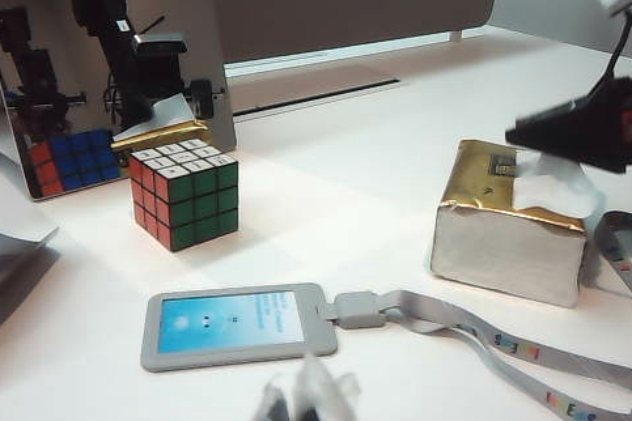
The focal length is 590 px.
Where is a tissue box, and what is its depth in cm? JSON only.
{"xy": [496, 246], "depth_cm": 40.0}
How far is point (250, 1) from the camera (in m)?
0.801
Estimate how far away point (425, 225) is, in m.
0.490
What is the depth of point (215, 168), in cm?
42.5
